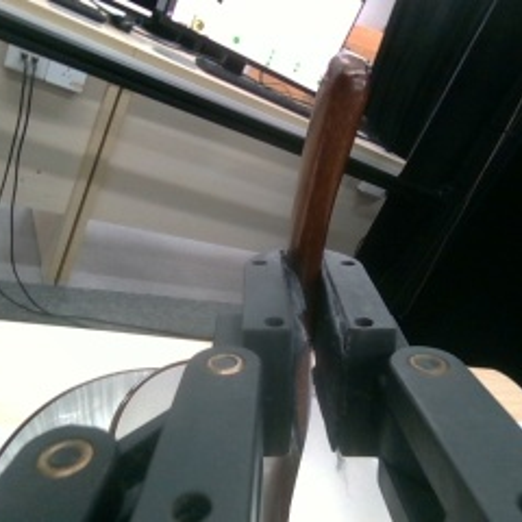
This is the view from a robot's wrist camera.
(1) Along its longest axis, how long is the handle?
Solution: Approximately 41 mm
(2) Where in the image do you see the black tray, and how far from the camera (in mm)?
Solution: No black tray in view, so I can't say.
